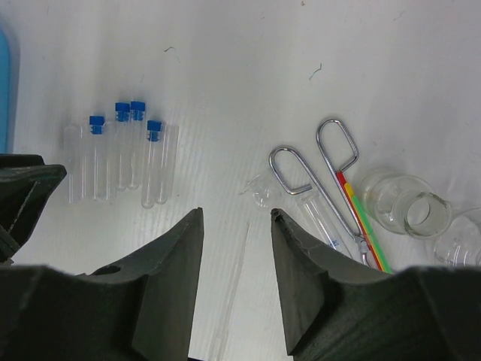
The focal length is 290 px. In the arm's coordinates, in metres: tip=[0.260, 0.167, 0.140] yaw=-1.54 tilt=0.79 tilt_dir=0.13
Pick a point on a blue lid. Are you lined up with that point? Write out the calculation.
Blue lid: at (136, 105)
Where the gripper would land if it went straight down: (250, 184)
Gap right in the image ≈ -0.105 m
Gap up in the image ≈ 0.074 m
Image right, in the arm's axes = (cos(yaw), sin(yaw)) = (cos(-1.54), sin(-1.54)) = (0.031, -1.000)
Image up, in the arm's axes = (-sin(yaw), cos(yaw)) = (1.000, 0.031)
Move = gap right * image right + gap up * image up = -0.105 * (0.031, -1.000) + 0.074 * (1.000, 0.031) = (0.071, 0.107) m
Target = tip + move = (0.260, 0.167) + (0.071, 0.107) = (0.331, 0.274) m
Length of the move = sqrt(0.071^2 + 0.107^2) = 0.128 m
Lined up (within 0.02 m)? 0.128 >= 0.02, so no
